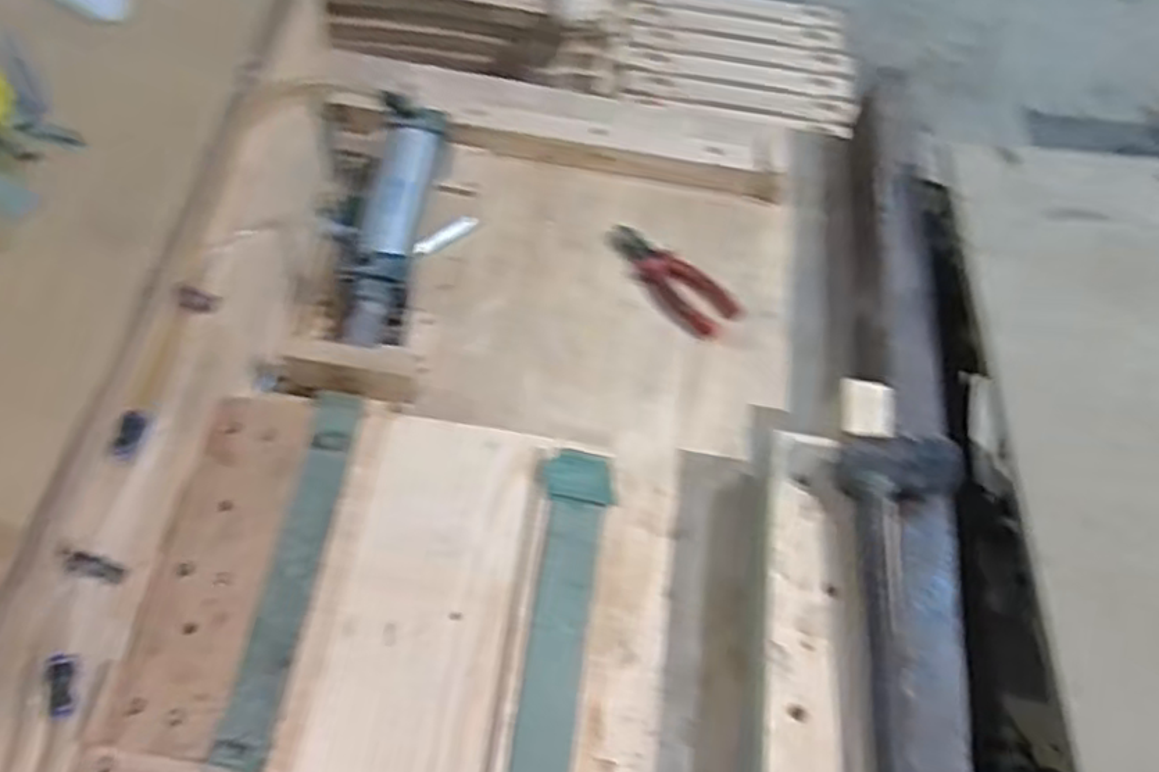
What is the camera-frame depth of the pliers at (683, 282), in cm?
85.8
